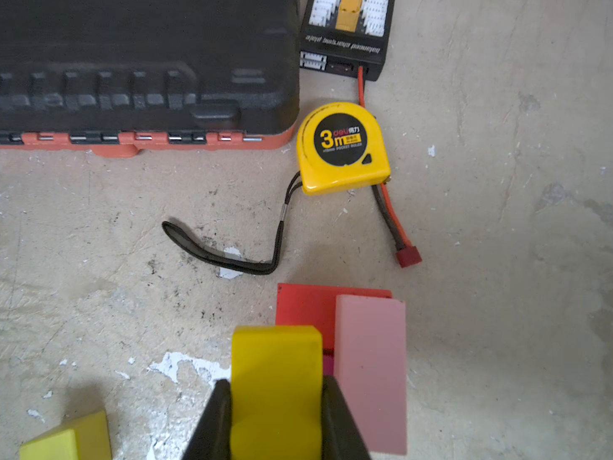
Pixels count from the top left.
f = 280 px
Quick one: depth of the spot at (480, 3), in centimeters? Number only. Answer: 26.6
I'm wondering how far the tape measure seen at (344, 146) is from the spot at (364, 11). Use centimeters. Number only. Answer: 12.1
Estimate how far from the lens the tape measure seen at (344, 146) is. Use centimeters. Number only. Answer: 19.1
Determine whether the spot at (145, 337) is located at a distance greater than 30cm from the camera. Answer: no
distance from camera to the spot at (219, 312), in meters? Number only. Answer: 0.183
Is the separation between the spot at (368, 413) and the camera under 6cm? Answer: no
